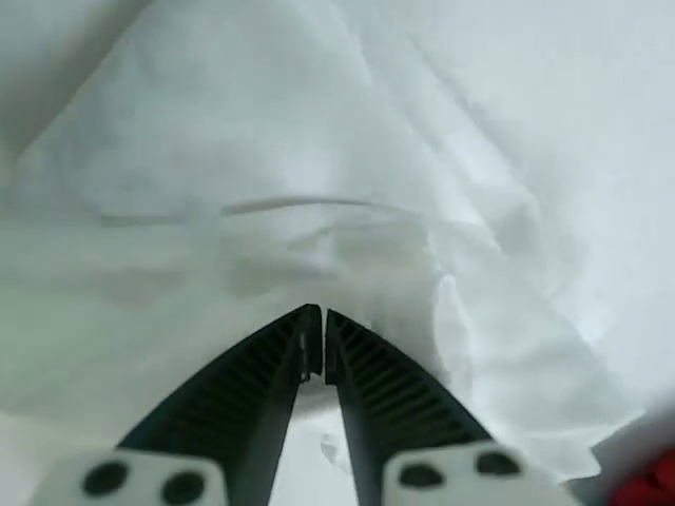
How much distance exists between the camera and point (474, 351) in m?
0.167

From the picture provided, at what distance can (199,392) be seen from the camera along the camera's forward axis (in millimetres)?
96

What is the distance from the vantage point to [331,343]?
12.2 centimetres

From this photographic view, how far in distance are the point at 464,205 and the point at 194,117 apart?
3.25 inches

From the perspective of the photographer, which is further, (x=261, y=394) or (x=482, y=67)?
(x=482, y=67)

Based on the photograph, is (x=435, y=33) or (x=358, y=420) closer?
(x=358, y=420)

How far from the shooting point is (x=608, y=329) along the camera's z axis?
0.548 feet

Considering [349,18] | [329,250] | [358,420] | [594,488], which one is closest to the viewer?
[358,420]

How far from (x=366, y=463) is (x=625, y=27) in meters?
0.125

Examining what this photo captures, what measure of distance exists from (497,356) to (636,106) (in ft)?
0.293

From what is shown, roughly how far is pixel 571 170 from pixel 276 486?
0.585ft

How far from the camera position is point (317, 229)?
0.149m

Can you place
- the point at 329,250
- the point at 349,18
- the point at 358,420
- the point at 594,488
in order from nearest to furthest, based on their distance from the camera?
the point at 358,420 < the point at 349,18 < the point at 329,250 < the point at 594,488

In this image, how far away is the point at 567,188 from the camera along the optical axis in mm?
145

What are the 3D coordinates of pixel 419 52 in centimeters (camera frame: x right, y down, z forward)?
(1.9, -5.5, 12.9)

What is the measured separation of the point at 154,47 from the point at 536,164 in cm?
11.2

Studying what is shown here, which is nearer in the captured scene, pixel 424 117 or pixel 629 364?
pixel 424 117

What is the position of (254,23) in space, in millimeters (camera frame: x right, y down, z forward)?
(-25, -60, 124)

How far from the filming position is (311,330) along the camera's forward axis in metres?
0.124

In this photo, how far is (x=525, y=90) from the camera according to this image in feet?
0.435

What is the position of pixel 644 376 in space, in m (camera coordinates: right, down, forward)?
(0.109, 0.045, 0.176)

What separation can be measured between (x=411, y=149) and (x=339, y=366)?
6.6cm

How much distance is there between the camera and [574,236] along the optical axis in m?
0.152
